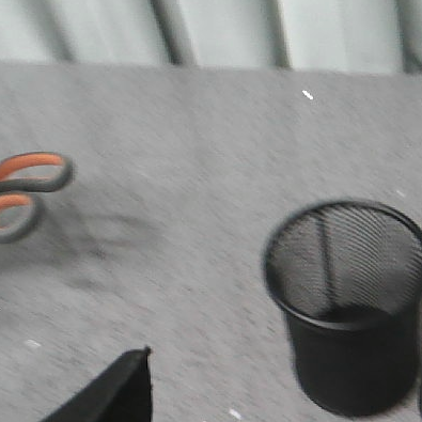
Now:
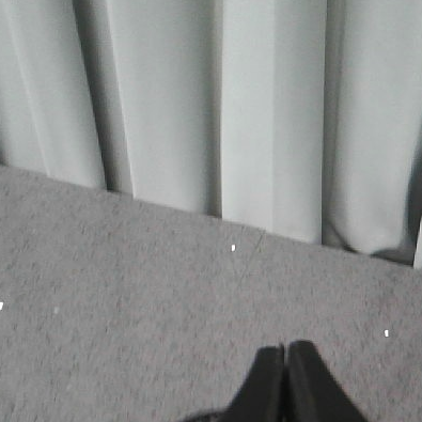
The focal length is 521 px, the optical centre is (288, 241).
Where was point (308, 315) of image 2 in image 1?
[398, 139]
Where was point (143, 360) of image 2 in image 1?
[231, 201]
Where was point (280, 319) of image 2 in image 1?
[368, 148]
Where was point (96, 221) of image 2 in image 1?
[166, 93]
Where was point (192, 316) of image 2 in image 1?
[274, 158]
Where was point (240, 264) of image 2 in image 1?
[318, 105]
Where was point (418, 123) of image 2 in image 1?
out of view
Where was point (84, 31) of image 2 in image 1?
out of view
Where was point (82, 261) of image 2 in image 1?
[158, 128]
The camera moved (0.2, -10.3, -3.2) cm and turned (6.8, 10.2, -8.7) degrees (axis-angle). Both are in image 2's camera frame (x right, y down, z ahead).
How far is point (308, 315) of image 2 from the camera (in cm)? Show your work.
Same point in image 1: (398, 139)
Lens distortion: small
Without the rotation = (398, 139) rotated by (-6.8, -10.2, 8.7) degrees = (312, 214)
Shift in y = 214 - 315 = -101 px
Pixels from centre = 214 - 241 = -27 px
Depth = (focal length * move down - pixels from centre * move ahead) / shift = (521 * (-10.3) - (-27) * (-3.2)) / (-101) = (-5366.3 - 86.4) / (-101) = -5452.7 / (-101) = 54.0 cm
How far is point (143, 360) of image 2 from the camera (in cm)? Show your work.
Same point in image 1: (231, 201)
Lens distortion: small
Without the rotation = (231, 201) rotated by (-6.8, -10.2, 8.7) degrees = (137, 247)
Shift in y = 247 - 360 = -113 px
Pixels from centre = 247 - 241 = 6 px
Depth = (focal length * move down - pixels from centre * move ahead) / shift = (521 * (-10.3) - 6 * (-3.2)) / (-113) = (-5366.3 - (-19.2)) / (-113) = -5347.1 / (-113) = 47.3 cm
